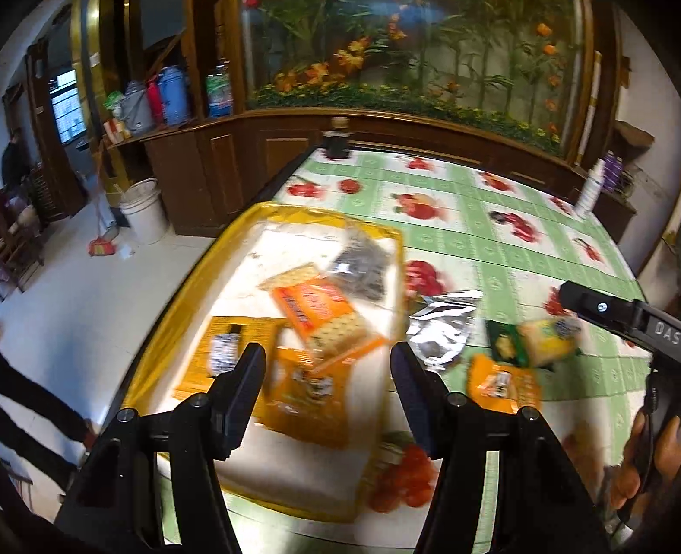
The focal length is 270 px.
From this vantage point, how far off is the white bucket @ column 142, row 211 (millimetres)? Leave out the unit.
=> 1352
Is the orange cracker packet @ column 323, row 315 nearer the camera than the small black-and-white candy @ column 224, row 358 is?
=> no
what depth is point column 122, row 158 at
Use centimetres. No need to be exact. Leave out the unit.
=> 125
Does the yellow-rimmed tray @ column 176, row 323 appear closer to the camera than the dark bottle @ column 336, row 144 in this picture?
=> yes
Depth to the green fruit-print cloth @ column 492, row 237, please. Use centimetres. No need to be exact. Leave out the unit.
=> 37
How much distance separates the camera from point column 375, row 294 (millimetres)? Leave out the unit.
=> 260
